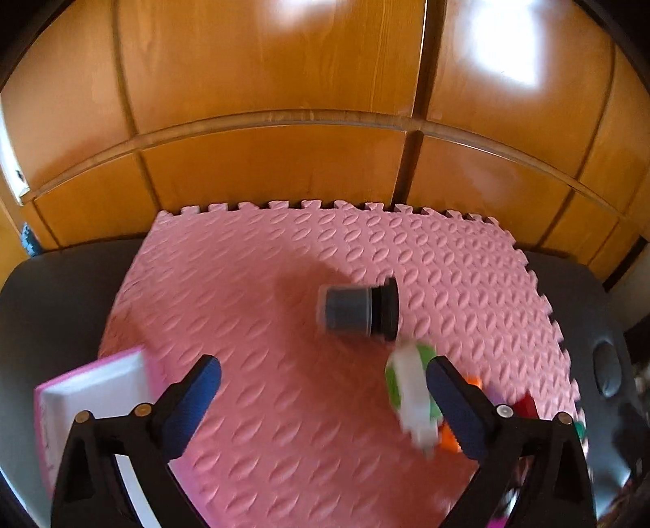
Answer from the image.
Query: Estimate how far from the lens the point at [478, 173] is. [mm] Number only.
Result: 312
Query: Looking at this photo, what's the depth of the point at [243, 256] (mm)? Number only.
Result: 221
Query: Is the point at [482, 407] more distant from the camera than 30 millimetres?
Result: yes
Query: Which object, the point at [531, 239] or the point at [372, 334], has more distance to the camera?
Result: point at [531, 239]
Query: Find the real distance, not the image one, between the point at [482, 407] and the point at [417, 150]. [mm] Number only.
Result: 335
Query: depth from camera for the point at [488, 146]
[mm] Number only.
Result: 273
